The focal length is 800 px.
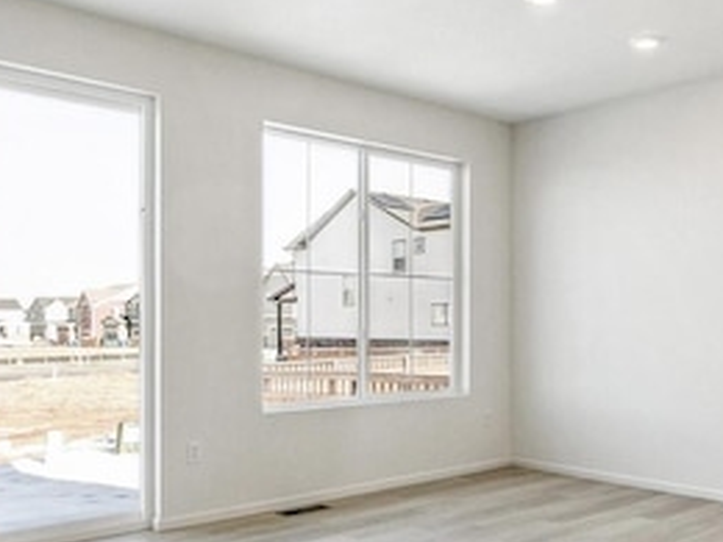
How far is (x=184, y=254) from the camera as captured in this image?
4.72 meters

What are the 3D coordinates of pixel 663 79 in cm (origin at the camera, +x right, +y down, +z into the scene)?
(201, -126, 517)

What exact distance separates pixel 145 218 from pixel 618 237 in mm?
3190

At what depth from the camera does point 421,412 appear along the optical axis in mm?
5795

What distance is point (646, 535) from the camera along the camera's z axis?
410cm

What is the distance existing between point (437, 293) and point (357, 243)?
83 cm

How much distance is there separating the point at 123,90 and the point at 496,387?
3.46 meters

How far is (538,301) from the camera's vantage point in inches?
243

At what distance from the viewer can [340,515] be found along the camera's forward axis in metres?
4.75

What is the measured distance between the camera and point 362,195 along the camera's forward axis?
5749 millimetres

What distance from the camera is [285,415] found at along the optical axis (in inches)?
200

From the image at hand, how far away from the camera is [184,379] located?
4664mm

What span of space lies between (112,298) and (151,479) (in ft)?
3.39

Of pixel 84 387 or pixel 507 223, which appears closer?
pixel 84 387

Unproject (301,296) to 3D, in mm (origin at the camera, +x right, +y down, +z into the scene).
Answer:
(-372, 181, 5358)

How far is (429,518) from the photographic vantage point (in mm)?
4602

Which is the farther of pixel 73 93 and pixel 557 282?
pixel 557 282

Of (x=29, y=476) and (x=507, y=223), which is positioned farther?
(x=507, y=223)

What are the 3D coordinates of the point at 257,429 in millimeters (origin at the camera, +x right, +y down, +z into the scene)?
(-622, 990, 4947)

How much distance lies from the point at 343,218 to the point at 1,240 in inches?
86.7

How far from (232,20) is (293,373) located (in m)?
2.16
